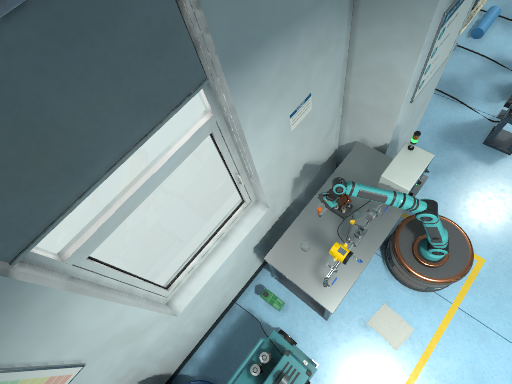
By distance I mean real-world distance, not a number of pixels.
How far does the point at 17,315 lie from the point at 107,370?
913mm

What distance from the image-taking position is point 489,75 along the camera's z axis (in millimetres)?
3622

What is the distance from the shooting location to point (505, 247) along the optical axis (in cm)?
276.1

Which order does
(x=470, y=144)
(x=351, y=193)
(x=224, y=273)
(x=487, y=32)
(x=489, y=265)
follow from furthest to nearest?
(x=487, y=32) → (x=470, y=144) → (x=489, y=265) → (x=224, y=273) → (x=351, y=193)

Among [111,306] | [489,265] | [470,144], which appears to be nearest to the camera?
[111,306]

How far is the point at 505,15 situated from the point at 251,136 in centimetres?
453.4

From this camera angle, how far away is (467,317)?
101.22 inches

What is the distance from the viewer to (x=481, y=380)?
2.370m

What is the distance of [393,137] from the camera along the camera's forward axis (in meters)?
2.346

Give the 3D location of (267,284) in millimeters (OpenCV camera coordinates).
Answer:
(112, 898, 2977)

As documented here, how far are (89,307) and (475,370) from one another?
281.5 centimetres

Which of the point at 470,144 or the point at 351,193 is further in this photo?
the point at 470,144

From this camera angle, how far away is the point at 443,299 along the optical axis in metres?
2.661

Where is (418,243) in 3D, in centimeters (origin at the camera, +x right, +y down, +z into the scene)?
(129.1, 40.9, 243.6)

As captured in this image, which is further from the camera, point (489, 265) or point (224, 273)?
point (489, 265)

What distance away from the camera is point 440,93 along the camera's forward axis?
3.627 metres

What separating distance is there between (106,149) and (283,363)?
152.7cm

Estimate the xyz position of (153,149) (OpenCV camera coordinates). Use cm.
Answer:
(-310.7, -128.8, 929.5)

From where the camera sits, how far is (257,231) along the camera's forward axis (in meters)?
2.415

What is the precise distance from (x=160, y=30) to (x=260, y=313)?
8.329 feet

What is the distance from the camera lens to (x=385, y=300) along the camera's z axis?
2.736m

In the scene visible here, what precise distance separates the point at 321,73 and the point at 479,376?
258.8 centimetres

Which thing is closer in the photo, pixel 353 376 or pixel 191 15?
pixel 191 15
